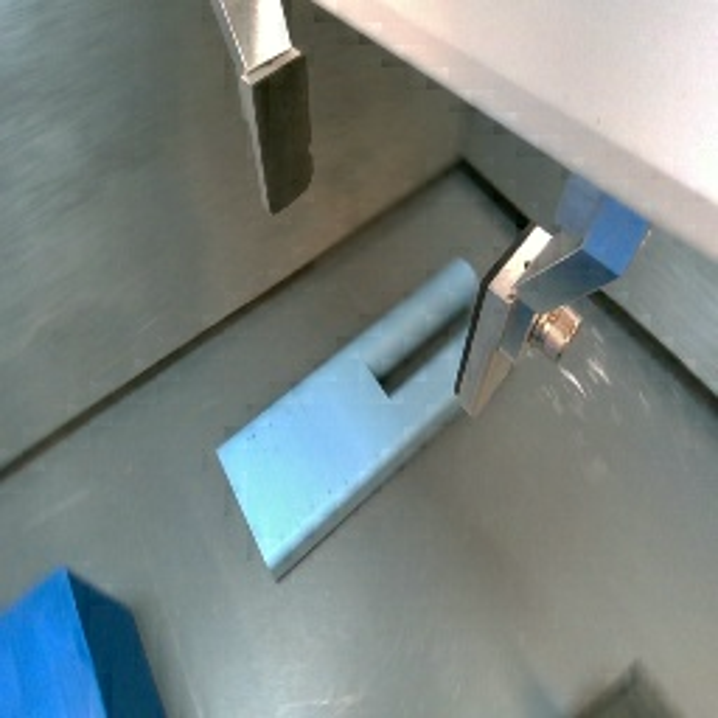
**Question:** Please compare the point at (x=43, y=363) and the point at (x=315, y=629) and say which is nearer to the camera. Format: JSON
**Answer:** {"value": "point at (x=315, y=629)"}

**Question:** Estimate the camera's range to the point at (x=427, y=164). I need it in centimeters. Format: JSON
**Answer:** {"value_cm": 28.6}

**Question:** Which is at a greater distance from the camera, the point at (x=273, y=279) or the point at (x=141, y=486)? Format: JSON
**Answer:** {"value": "point at (x=273, y=279)"}

**Question:** Looking at this photo, what's the depth of the point at (x=183, y=399)? I need it in centimeters. Format: JSON
**Answer:** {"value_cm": 23.1}

**Question:** Guess how far the point at (x=141, y=113) is from the lens. I need it in centimeters. Format: JSON
**Answer:** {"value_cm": 21.7}

